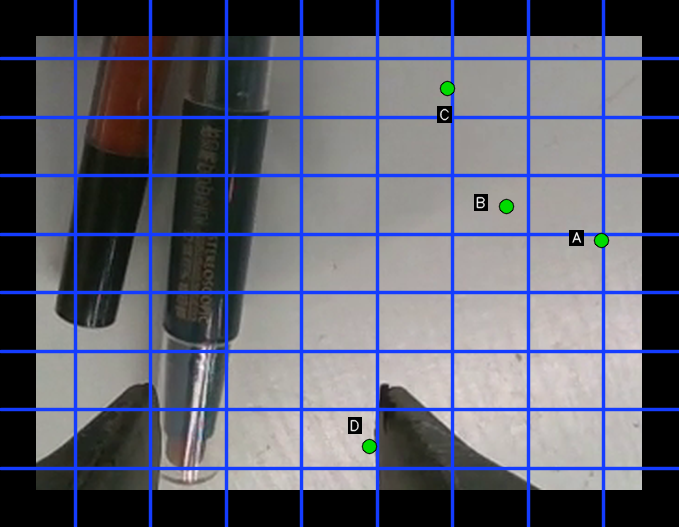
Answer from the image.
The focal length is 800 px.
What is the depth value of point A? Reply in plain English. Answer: The camera's distance to point A comes out to 176 mm.
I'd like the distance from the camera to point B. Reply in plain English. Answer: From the lens, point B is about 172 mm away.
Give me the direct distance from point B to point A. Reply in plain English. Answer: From point B to point A it is 23 mm.
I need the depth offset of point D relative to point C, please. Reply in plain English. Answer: Along the optical axis, point D is offset behind point C by 30 mm.
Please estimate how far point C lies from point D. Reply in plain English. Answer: The straight-line distance between point C and point D is 86 mm.
